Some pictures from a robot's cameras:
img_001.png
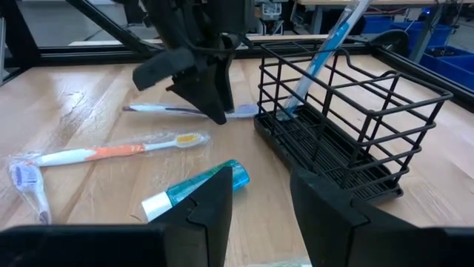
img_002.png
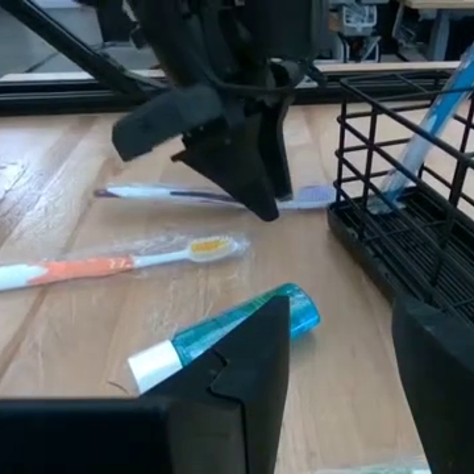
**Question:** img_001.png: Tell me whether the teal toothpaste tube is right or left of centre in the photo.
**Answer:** left

